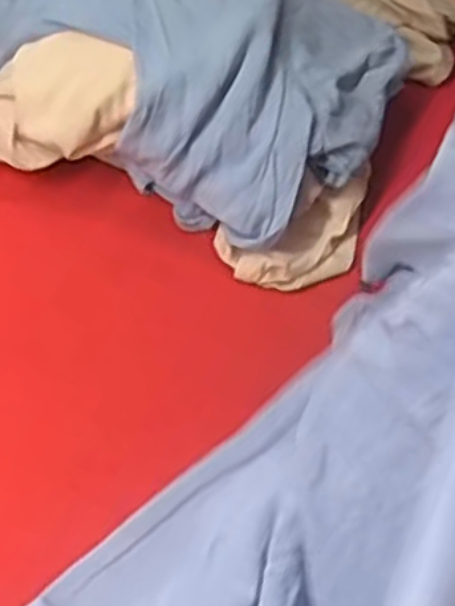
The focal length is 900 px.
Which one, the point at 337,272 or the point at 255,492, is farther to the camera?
the point at 337,272

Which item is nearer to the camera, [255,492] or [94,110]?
[255,492]

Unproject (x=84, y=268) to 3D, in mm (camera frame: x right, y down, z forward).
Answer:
(-94, -24, 603)

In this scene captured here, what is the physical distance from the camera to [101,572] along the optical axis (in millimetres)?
467

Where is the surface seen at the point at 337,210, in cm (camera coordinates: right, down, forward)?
(7.6, -6.4, 60.8)

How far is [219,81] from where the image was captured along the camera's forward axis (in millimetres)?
554

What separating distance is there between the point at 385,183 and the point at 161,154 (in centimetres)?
16.5

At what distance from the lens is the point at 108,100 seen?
566 millimetres

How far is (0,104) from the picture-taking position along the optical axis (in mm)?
592

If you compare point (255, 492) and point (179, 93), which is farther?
point (179, 93)

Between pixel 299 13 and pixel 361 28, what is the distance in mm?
53

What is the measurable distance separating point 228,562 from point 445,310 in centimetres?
18.3

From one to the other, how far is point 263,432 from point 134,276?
17.4 cm

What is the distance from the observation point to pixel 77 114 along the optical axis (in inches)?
22.43

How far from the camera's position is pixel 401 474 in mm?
399

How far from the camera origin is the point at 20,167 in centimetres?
61.4

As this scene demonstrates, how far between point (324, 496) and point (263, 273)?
0.639ft

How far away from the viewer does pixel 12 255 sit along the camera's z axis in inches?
23.97

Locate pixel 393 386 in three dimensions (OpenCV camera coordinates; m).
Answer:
(0.072, 0.036, 0.387)

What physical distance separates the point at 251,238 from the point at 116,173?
122 millimetres

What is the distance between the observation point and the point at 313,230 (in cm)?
59.9
